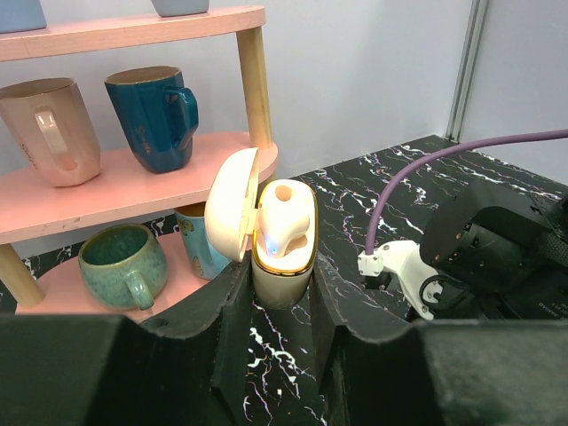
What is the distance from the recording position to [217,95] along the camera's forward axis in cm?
64.1

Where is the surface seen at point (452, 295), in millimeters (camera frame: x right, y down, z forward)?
(151, 72, 311)

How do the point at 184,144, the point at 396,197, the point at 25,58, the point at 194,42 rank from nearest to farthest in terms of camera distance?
1. the point at 25,58
2. the point at 184,144
3. the point at 194,42
4. the point at 396,197

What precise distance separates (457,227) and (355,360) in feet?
0.670

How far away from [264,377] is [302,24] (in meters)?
0.601

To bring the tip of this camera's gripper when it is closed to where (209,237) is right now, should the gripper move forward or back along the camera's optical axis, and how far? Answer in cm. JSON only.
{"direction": "back", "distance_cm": 3.8}

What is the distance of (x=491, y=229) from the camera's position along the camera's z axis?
0.218 m

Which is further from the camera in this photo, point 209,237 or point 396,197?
point 396,197

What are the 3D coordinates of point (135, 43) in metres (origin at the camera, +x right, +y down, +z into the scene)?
(-0.130, -0.149, 0.296)

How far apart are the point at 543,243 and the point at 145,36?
34.0 centimetres

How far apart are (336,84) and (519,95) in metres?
0.431

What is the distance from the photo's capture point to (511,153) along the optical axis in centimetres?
84.4

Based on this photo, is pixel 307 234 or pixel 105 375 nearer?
pixel 105 375

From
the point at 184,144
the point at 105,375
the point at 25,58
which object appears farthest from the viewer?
the point at 184,144

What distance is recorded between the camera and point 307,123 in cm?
75.7

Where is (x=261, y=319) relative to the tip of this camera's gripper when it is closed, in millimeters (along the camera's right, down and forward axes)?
(-31, 122, 326)

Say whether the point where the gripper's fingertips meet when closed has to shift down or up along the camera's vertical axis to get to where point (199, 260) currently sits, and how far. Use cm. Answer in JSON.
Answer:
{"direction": "down", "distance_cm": 4.2}

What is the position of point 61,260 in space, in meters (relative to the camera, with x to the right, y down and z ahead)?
(-0.397, 0.079, 0.609)

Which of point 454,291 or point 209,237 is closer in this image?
point 209,237

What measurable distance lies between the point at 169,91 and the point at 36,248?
1.530 feet

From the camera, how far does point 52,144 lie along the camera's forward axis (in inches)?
13.52

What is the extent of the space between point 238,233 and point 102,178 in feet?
1.273

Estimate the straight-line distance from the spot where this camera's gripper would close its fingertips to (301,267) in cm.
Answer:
3.4

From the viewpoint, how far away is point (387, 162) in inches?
32.63

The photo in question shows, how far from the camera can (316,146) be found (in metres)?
0.798

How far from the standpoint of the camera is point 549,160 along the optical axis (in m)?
0.772

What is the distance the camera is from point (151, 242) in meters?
0.450
